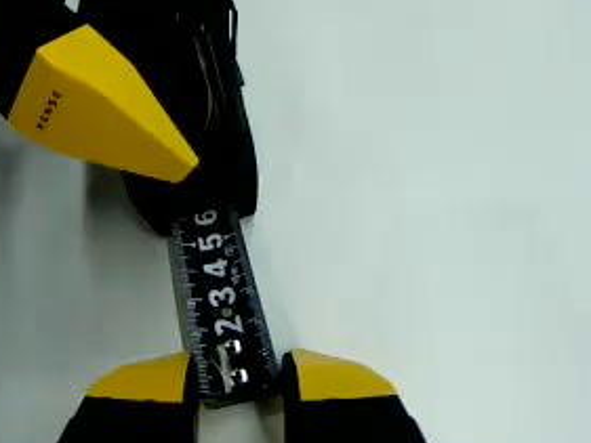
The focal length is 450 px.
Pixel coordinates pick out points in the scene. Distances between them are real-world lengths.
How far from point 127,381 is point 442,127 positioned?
0.153 meters

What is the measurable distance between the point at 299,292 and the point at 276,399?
37 mm

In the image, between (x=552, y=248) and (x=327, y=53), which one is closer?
(x=552, y=248)

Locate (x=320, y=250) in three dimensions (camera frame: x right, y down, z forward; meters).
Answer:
(0.009, 0.010, 0.154)

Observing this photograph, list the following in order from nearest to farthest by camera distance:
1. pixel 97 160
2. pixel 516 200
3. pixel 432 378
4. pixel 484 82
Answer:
pixel 97 160 < pixel 432 378 < pixel 516 200 < pixel 484 82

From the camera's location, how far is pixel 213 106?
12.1cm

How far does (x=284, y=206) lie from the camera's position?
0.537 ft

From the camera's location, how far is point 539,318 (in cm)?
13.5

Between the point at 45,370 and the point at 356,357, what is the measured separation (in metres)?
0.105

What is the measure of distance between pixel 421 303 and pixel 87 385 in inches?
4.44

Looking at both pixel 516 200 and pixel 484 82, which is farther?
pixel 484 82

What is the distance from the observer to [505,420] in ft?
0.392

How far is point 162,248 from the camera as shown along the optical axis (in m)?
0.156

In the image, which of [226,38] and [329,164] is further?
[329,164]

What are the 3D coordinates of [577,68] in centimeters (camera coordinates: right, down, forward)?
(15.5, -7.4, 19.5)

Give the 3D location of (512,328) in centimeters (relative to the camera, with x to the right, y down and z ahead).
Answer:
(7.3, 3.8, 13.4)

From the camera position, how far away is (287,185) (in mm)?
168

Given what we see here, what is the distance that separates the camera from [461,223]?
6.14 inches

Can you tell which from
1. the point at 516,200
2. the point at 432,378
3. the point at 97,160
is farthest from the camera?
the point at 516,200

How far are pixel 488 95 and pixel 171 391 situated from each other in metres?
0.178

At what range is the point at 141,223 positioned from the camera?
6.39 inches

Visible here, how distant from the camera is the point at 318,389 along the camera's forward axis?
94mm

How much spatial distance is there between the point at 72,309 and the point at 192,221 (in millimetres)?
56
